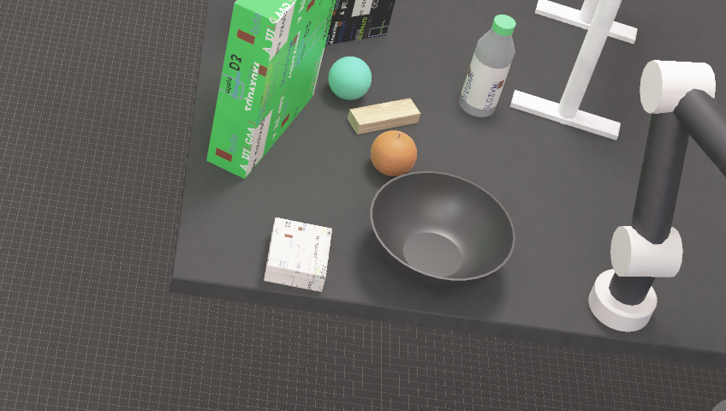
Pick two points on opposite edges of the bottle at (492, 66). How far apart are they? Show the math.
Real size: about 5.2 cm
Edges: (472, 59), (507, 71)
Size in pixels = sqrt((507 - 472)^2 + (71 - 59)^2) = 37 px
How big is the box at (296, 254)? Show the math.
Real size: about 7.2 cm
Edges: (269, 249), (327, 260)
Size in pixels = sqrt((327 - 269)^2 + (260 - 249)^2) = 59 px
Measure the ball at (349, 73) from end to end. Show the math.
Real size: about 5.9 cm
Edges: (349, 56), (349, 99)
Size in pixels = 99 - 56 = 43 px
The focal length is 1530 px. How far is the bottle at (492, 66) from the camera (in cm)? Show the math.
Depth = focal length * real size / size in pixels = 1530 * 5.2 / 37 = 215.0 cm
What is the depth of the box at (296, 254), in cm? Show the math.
Depth = focal length * real size / size in pixels = 1530 * 7.2 / 59 = 186.7 cm
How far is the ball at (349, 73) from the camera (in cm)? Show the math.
Depth = focal length * real size / size in pixels = 1530 * 5.9 / 43 = 209.9 cm
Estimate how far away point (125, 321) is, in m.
2.784
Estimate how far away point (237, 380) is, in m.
2.741
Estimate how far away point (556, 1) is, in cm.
240.0
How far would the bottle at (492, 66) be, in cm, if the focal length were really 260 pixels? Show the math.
Depth = focal length * real size / size in pixels = 260 * 5.2 / 37 = 36.5 cm
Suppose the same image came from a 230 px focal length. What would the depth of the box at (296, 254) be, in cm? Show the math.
Depth = focal length * real size / size in pixels = 230 * 7.2 / 59 = 28.1 cm
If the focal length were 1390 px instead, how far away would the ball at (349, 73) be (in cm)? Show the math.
Depth = focal length * real size / size in pixels = 1390 * 5.9 / 43 = 190.7 cm
